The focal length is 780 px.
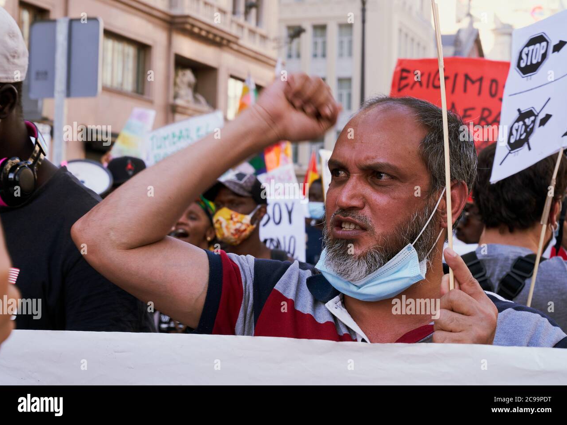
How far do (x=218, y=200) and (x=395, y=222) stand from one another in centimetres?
365

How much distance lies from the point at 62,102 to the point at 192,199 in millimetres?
3769

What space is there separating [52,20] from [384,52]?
4008cm

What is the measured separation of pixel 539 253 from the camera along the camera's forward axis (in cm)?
278

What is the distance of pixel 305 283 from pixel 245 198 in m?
3.50

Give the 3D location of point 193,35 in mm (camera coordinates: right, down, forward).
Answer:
(-2792, -5468, 24098)

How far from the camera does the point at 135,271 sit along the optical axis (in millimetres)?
2149

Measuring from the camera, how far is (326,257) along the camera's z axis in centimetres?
230

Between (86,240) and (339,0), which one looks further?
(339,0)

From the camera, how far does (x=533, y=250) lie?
3268 mm

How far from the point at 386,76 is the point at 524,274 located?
42.8 meters

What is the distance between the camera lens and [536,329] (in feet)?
7.03

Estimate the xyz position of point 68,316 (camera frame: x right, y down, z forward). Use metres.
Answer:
(-0.63, 0.31, 2.29)

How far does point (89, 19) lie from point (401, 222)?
13.0 ft

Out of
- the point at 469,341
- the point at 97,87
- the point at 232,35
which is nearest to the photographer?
the point at 469,341

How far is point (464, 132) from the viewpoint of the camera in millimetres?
2550

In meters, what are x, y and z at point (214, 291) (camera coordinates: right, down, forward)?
(-0.20, 0.23, 2.24)

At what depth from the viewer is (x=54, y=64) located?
5569 millimetres

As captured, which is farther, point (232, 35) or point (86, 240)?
point (232, 35)

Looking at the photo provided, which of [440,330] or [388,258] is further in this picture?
[388,258]

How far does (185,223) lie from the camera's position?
18.3 feet

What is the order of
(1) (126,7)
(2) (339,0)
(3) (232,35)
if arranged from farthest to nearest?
(2) (339,0) > (3) (232,35) > (1) (126,7)

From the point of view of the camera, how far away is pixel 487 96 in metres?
5.43
